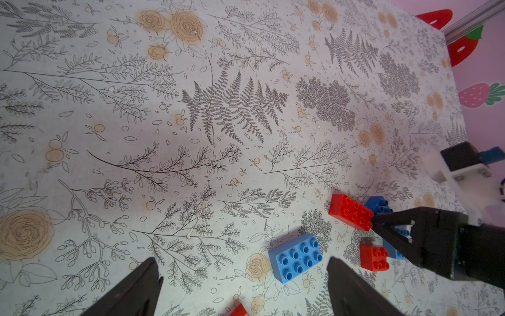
Best lateral move for the gripper to clear the top blue brick at pixel (377, 204): left.
In this photo, the way the top blue brick at pixel (377, 204) must go, left or right, to reach the long blue lego brick at pixel (295, 256) is left.
The vertical direction in the picture that takes the long blue lego brick at pixel (295, 256) to the top blue brick at pixel (377, 204) is up.
